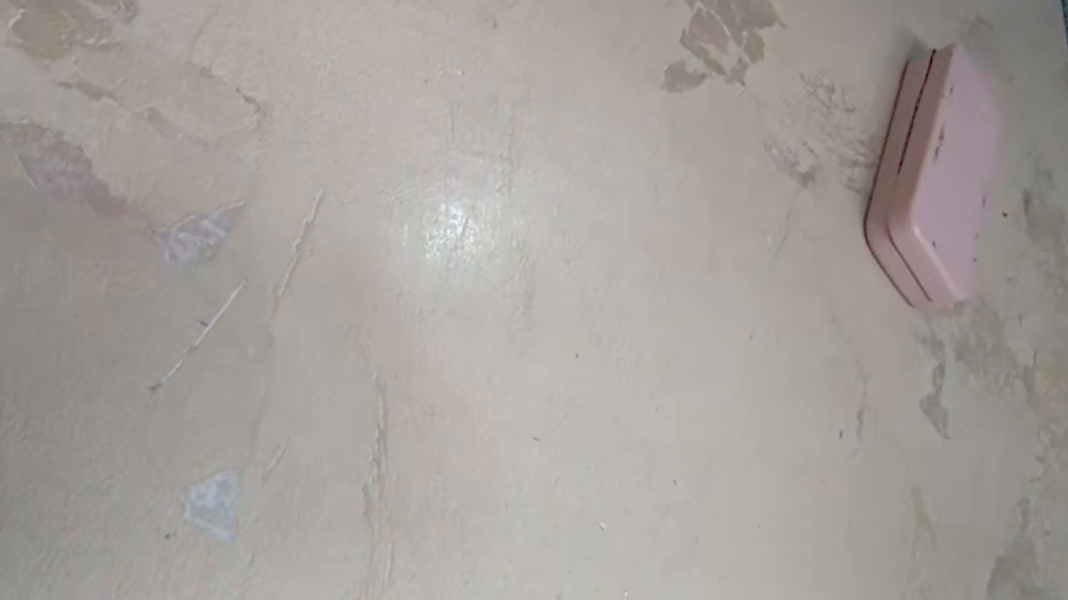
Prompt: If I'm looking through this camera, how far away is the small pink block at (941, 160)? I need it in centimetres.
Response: Around 47.0 cm.

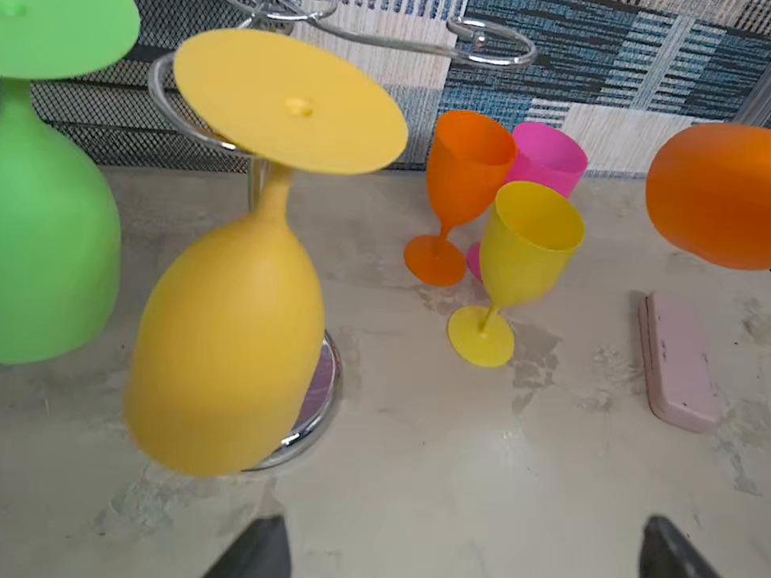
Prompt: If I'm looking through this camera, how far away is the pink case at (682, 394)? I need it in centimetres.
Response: Around 56.7 cm.

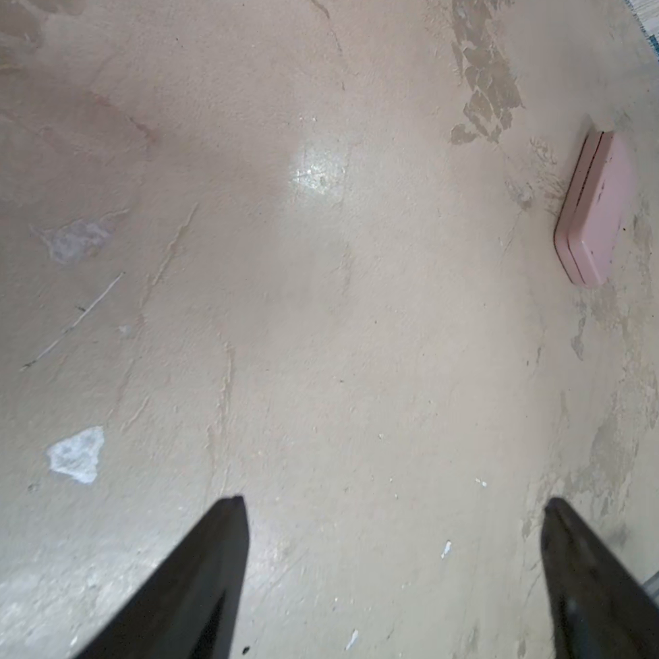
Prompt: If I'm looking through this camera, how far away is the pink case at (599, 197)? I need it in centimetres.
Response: Around 43.5 cm.

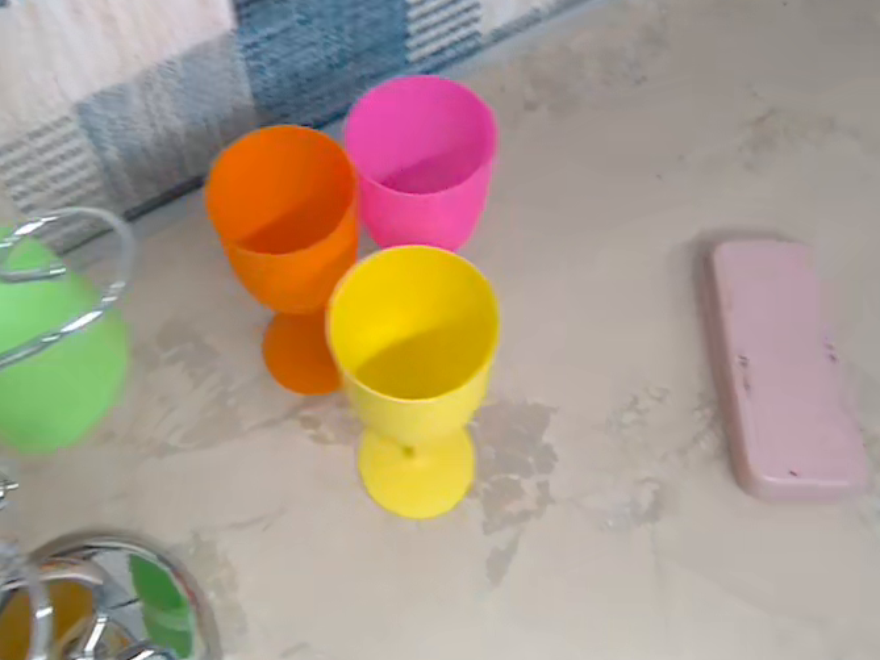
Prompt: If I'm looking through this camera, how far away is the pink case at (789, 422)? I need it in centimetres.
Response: Around 53.0 cm.

